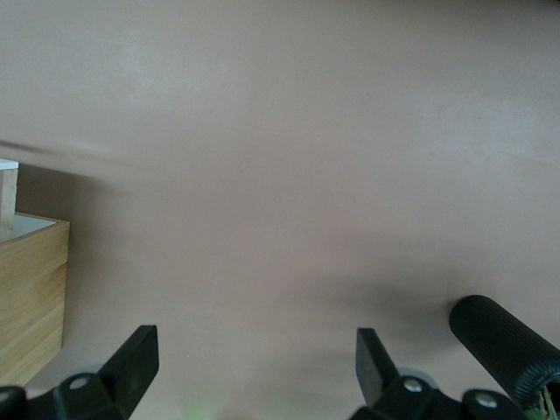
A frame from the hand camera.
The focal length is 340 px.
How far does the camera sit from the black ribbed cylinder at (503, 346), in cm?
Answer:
48 cm
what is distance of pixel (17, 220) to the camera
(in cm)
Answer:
54 cm
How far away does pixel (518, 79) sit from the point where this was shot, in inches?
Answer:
21 in
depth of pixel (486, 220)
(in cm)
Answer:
57 cm
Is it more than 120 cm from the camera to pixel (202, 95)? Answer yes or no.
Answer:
no
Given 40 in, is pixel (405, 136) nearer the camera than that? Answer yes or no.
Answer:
yes
